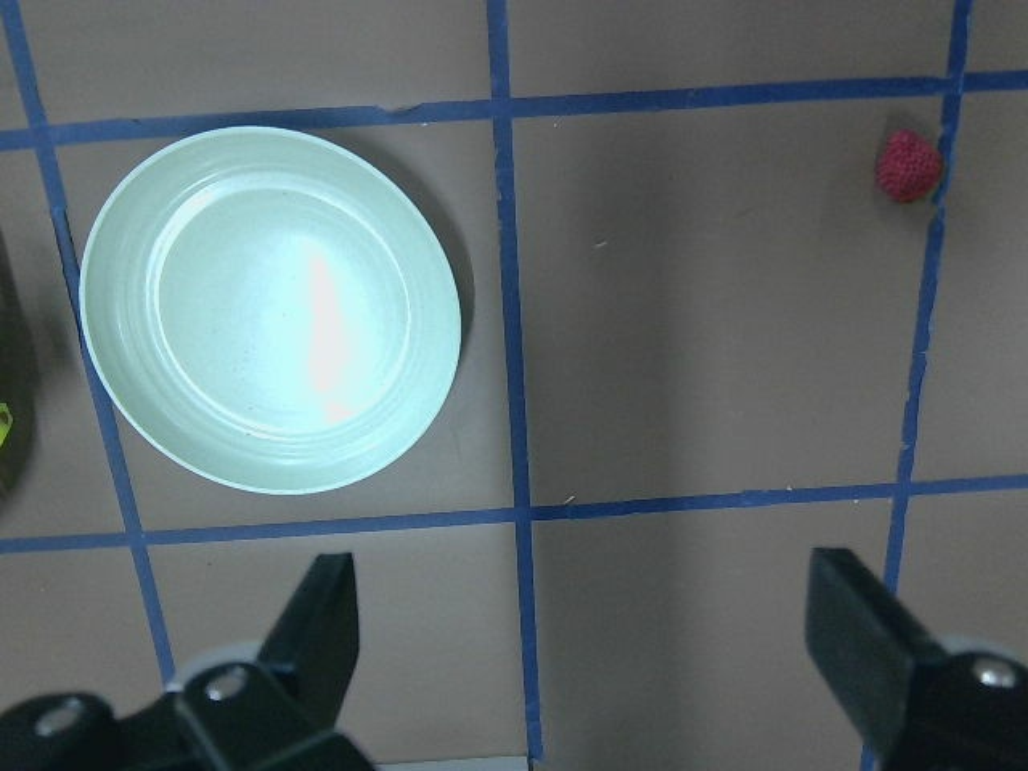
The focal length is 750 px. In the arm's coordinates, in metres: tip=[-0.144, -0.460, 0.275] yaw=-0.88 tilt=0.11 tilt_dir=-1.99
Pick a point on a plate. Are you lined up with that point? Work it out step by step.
Plate: pixel (269, 293)
Going straight down, the gripper lands at: (532, 302)
Gap right in the image ~ -0.145 m
Gap up in the image ~ 0.010 m
Image right, in the arm's axes = (cos(yaw), sin(yaw)) = (cos(-0.88), sin(-0.88)) = (0.637, -0.771)
Image up, in the arm's axes = (-sin(yaw), cos(yaw)) = (0.771, 0.637)
Move = gap right * image right + gap up * image up = -0.145 * (0.637, -0.771) + 0.010 * (0.771, 0.637) = (-0.085, 0.118) m
Goal = tip + move = (-0.144, -0.460) + (-0.085, 0.118) = (-0.229, -0.342) m
Distance to move = sqrt((-0.085)**2 + 0.118**2) = 0.145 m
Lined up (within 0.02 m)? 0.145 >= 0.02, so no
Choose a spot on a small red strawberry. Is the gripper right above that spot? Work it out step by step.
Small red strawberry: pixel (908, 172)
Going straight down, the gripper lands at: (532, 302)
Gap right in the image ~ 0.193 m
Gap up in the image ~ 0.069 m
Image right, in the arm's axes = (cos(yaw), sin(yaw)) = (cos(-0.88), sin(-0.88)) = (0.637, -0.771)
Image up, in the arm's axes = (-sin(yaw), cos(yaw)) = (0.771, 0.637)
Move = gap right * image right + gap up * image up = 0.193 * (0.637, -0.771) + 0.069 * (0.771, 0.637) = (0.176, -0.105) m
Goal = tip + move = (-0.144, -0.460) + (0.176, -0.105) = (0.032, -0.565) m
Distance to move = sqrt(0.176**2 + (-0.105)**2) = 0.205 m
Lined up (within 0.02 m)? 0.205 >= 0.02, so no
